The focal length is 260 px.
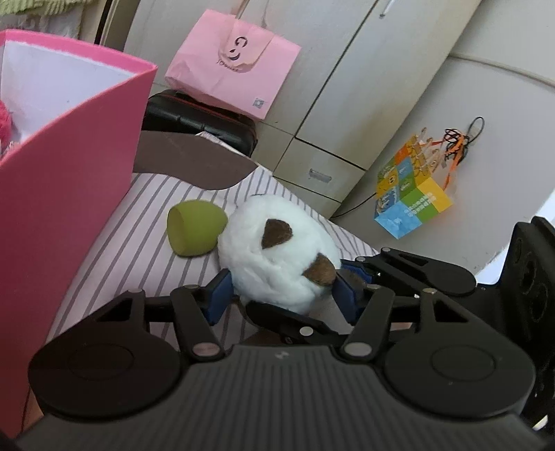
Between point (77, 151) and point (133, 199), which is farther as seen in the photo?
point (133, 199)

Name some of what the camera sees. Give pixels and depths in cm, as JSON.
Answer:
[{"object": "pink paper bag", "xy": [236, 62], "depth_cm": 61.9}, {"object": "white plush toy", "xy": [278, 253], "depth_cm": 14.1}, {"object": "black suitcase", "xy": [201, 118], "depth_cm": 65.2}, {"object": "tall pink box", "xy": [69, 173], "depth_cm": 8.7}, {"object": "striped bedsheet", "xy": [114, 250], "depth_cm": 15.4}]

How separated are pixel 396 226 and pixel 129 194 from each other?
63.5 centimetres

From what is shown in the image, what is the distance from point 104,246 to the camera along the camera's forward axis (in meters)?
0.151

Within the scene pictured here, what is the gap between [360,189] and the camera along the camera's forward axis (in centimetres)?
109.3

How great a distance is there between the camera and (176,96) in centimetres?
66.9

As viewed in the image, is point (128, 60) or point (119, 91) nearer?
point (119, 91)

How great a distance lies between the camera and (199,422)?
3.7 centimetres

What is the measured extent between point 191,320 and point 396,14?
975 mm

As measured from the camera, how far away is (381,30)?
65.2 cm

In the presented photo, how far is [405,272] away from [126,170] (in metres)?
0.226

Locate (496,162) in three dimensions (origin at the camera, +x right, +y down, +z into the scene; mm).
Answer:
(538, -129, 466)

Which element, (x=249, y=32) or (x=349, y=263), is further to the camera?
(x=249, y=32)

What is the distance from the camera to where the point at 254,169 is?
0.380m

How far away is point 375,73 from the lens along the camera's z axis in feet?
2.484

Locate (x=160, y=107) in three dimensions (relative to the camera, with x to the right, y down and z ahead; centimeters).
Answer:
(-32.8, -29.1, 61.1)

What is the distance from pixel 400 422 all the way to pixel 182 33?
2.999 feet

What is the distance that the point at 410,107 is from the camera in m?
0.843
